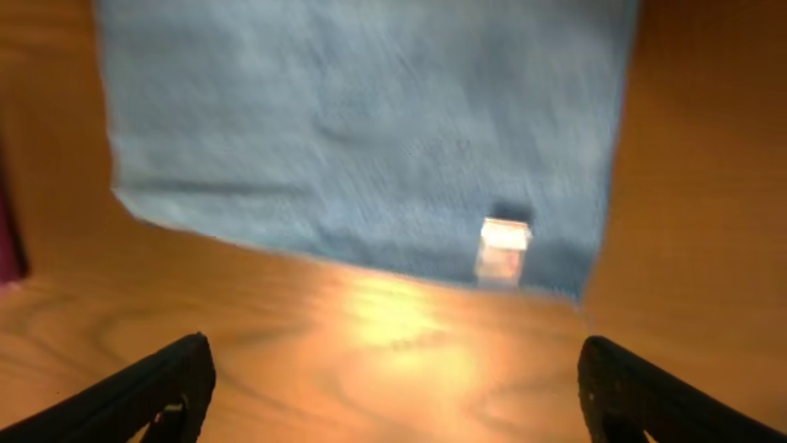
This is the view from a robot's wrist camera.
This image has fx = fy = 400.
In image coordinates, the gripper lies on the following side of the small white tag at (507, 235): left.
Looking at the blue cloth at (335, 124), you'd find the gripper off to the right in this shot.
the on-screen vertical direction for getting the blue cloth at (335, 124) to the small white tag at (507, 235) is down
